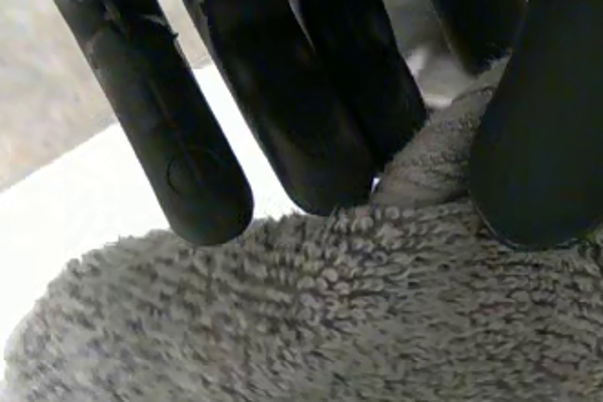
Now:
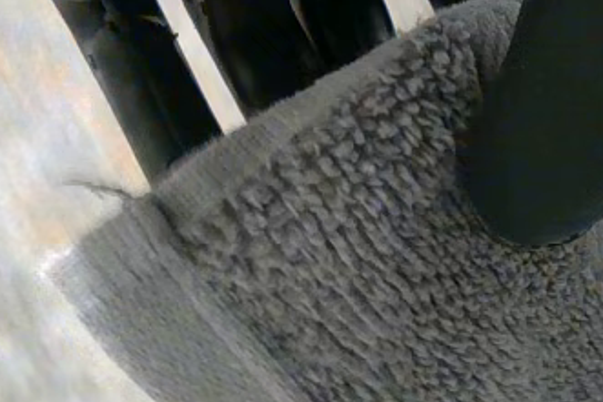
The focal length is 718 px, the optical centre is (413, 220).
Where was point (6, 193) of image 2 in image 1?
out of view
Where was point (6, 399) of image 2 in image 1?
out of view
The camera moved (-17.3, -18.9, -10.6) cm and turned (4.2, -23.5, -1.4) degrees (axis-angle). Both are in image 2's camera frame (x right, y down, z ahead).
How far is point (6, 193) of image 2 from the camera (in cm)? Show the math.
Same point in image 1: out of view, so can't triangulate
Depth ≈ 63.1 cm
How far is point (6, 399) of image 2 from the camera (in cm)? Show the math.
Same point in image 1: out of view, so can't triangulate
Depth ≈ 65.2 cm
